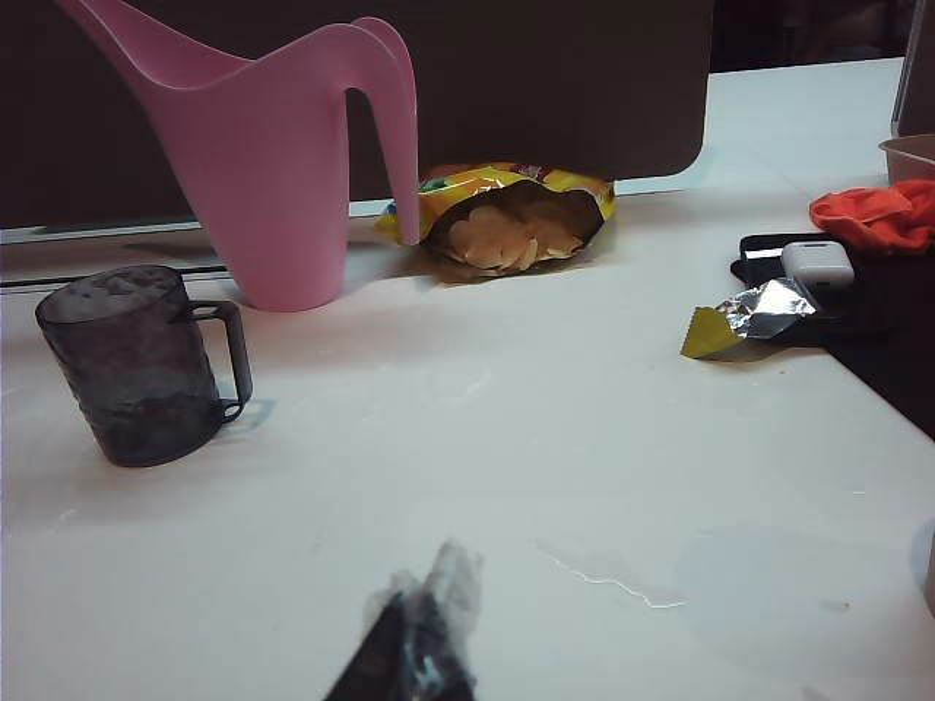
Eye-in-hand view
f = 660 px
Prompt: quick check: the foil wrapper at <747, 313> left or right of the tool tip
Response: right

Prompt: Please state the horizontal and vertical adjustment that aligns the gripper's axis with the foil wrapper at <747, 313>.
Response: 18.0 cm right and 12.7 cm down

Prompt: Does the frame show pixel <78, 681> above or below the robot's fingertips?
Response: below

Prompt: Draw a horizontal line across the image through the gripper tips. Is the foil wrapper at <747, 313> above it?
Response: yes

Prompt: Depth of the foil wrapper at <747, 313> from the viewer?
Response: ~43.6 cm

